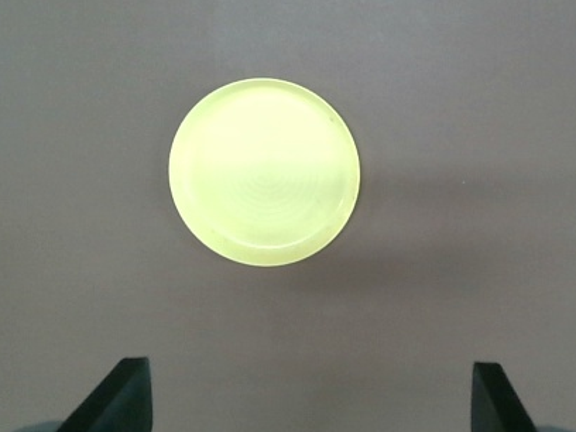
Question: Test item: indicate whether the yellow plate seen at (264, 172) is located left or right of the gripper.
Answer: That's left.

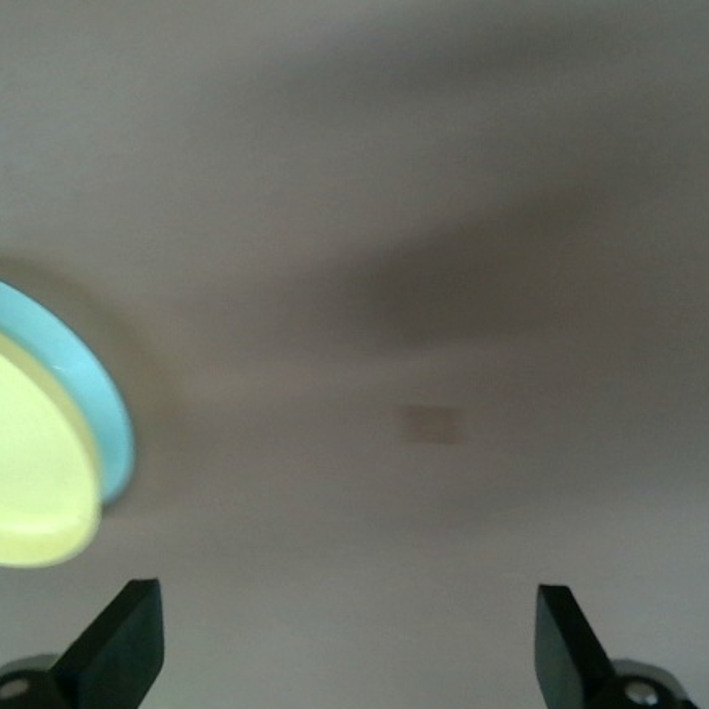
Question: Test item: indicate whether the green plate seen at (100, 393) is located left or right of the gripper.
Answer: That's left.

